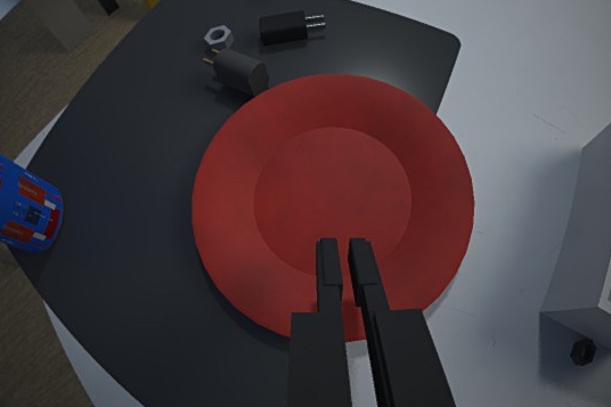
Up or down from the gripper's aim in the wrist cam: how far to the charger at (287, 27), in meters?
0.124 m up
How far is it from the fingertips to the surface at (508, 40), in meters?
approximately 0.295 m
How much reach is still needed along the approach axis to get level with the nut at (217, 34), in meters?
approximately 0.202 m
